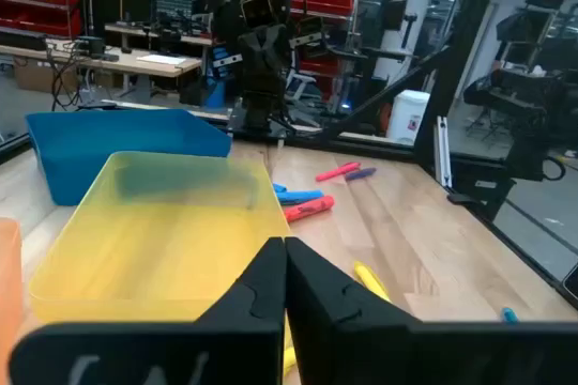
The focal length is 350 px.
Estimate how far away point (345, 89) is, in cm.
448.2
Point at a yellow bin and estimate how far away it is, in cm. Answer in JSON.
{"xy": [173, 222], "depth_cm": 41.7}
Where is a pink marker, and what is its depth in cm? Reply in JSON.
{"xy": [352, 166], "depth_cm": 65.9}
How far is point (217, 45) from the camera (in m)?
0.55
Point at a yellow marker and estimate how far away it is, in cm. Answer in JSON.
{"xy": [369, 274], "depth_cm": 36.3}
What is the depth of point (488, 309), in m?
0.35
